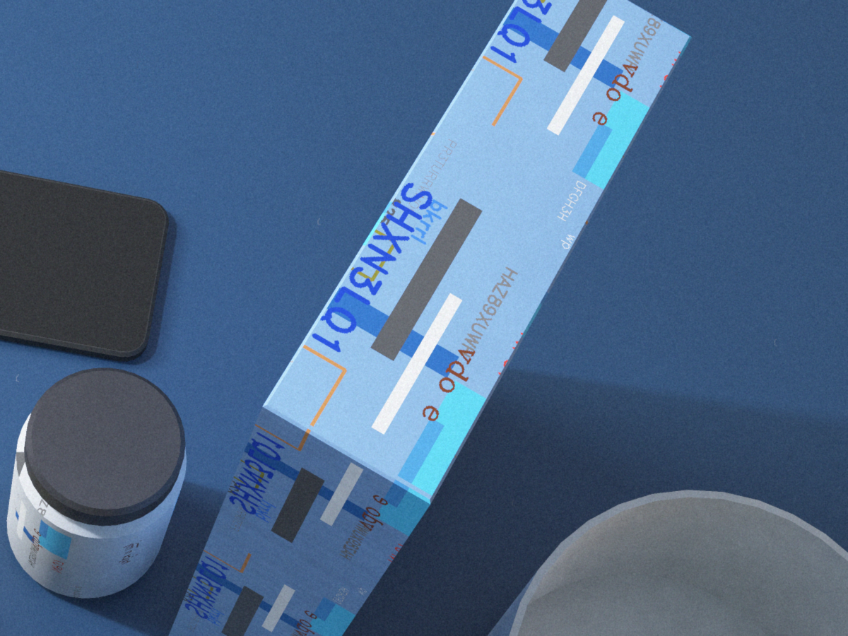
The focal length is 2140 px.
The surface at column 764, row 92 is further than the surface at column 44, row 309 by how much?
13.8 cm

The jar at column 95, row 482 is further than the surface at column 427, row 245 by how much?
16.6 cm

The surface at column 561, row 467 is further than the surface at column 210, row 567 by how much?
23.2 cm

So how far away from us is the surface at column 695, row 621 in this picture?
91.4 cm

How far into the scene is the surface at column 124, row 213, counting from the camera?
92.9 cm

